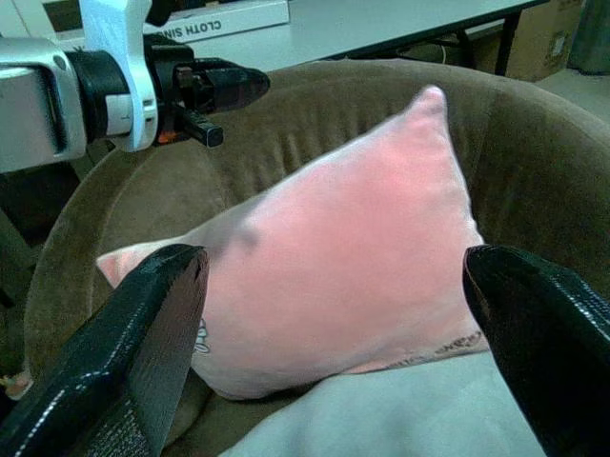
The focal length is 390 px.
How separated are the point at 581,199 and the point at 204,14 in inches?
35.75

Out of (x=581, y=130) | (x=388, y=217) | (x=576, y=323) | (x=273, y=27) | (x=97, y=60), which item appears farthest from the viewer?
(x=273, y=27)

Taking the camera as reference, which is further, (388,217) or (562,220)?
(562,220)

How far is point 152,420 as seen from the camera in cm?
6.8

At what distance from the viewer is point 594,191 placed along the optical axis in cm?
50.5

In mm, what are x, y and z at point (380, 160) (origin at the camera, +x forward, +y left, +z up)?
(347, -70, 59)

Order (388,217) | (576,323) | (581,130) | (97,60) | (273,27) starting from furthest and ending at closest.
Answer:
(273,27), (581,130), (388,217), (97,60), (576,323)

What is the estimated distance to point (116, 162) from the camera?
0.538m

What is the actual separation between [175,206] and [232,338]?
212 mm

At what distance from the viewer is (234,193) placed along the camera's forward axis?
57.5 centimetres

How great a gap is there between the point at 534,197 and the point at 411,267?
32.1 centimetres

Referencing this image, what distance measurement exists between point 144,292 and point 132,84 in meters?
0.171

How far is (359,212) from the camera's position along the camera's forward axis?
0.351 meters

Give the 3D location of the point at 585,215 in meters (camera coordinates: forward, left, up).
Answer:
(0.512, -0.379, 0.014)

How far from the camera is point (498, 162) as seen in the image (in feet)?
1.908

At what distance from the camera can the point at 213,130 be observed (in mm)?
227

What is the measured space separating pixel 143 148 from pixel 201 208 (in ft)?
1.054

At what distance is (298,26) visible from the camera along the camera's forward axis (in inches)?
38.62

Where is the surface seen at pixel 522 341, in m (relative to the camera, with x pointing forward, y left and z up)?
(0.077, -0.044, -0.023)

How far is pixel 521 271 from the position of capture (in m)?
0.077

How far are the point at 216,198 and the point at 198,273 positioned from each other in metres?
0.477

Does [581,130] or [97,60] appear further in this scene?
[581,130]
